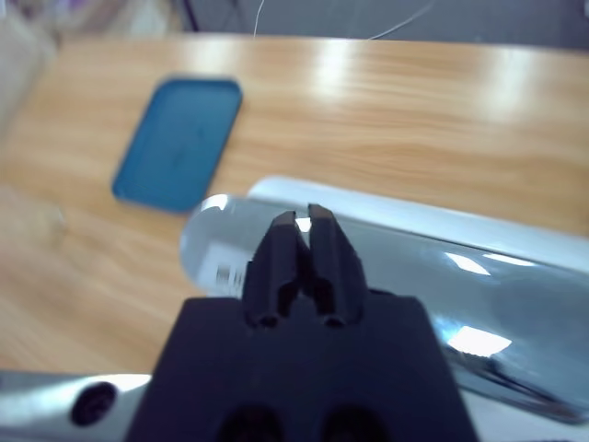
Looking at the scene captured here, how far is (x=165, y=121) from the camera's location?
466 mm

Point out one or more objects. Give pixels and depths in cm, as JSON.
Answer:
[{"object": "chrome lever", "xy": [442, 250], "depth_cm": 10.3}]

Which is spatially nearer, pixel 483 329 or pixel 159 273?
pixel 483 329

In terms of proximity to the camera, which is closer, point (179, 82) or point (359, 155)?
point (359, 155)

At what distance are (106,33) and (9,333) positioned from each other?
3.194 feet

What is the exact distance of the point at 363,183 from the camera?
0.349m

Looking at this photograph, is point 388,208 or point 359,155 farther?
point 359,155

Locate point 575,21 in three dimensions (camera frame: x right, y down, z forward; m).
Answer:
(1.141, -0.886, 1.049)

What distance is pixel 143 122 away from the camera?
0.475 meters

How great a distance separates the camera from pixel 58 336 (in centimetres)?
40.0

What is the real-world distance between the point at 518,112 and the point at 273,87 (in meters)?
0.332

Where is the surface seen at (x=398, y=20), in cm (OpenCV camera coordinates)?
(45.1, -100.2, 127.0)

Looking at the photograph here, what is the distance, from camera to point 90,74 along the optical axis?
568 mm

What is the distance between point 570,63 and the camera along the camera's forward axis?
1.037ft

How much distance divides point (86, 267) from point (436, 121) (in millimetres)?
550

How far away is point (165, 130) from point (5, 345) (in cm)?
44.0

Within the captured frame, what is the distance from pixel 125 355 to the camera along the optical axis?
0.364m

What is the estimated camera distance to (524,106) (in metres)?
0.321
